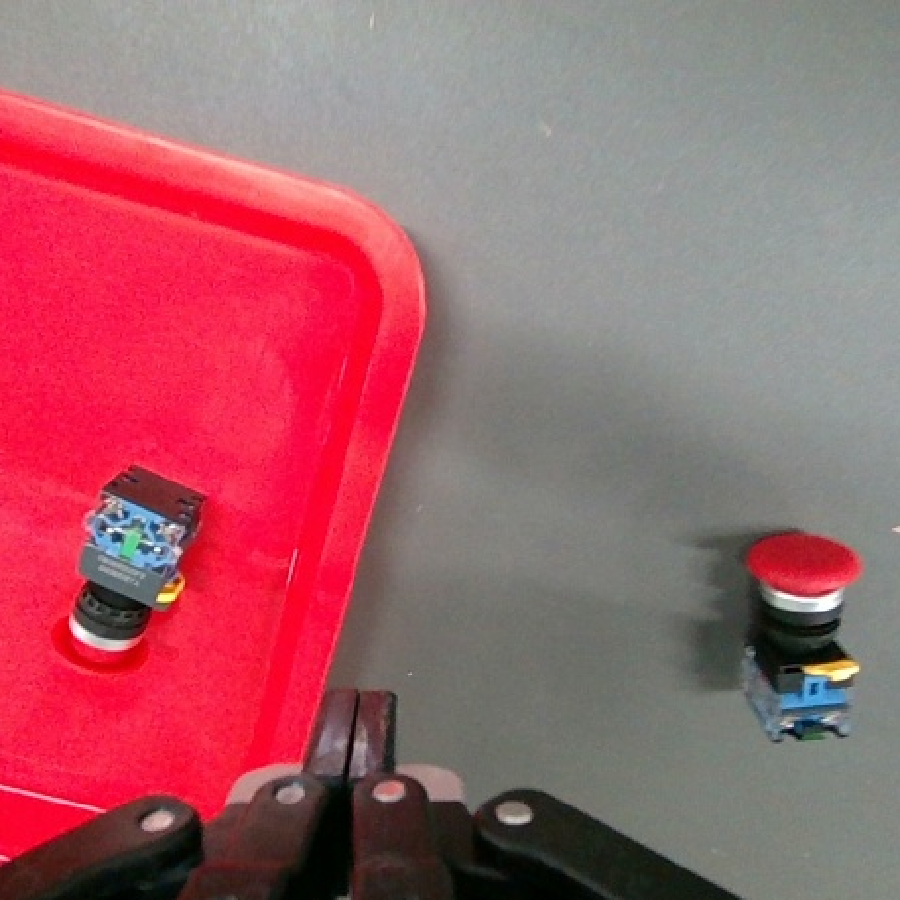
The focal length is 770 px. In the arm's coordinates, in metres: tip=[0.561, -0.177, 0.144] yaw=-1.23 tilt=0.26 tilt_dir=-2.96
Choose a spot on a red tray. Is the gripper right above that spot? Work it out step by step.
Red tray: pixel (10, 298)
Spot straight below the gripper: (399, 504)
Gap right in the picture ≈ -0.143 m
Gap up in the picture ≈ 0.084 m
Picture right, in the arm's axes = (cos(yaw), sin(yaw)) = (cos(-1.23), sin(-1.23)) = (0.334, -0.942)
Picture up, in the arm's axes = (-sin(yaw), cos(yaw)) = (0.942, 0.334)
Move = gap right × picture right + gap up × picture up = -0.143 × (0.334, -0.942) + 0.084 × (0.942, 0.334) = (0.031, 0.163) m
Goal = tip + move = (0.561, -0.177) + (0.031, 0.163) = (0.592, -0.014) m
Length of the move = √(0.031² + 0.163²) = 0.166 m
Lined up (within 0.02 m)? 0.166 ≥ 0.02, so no
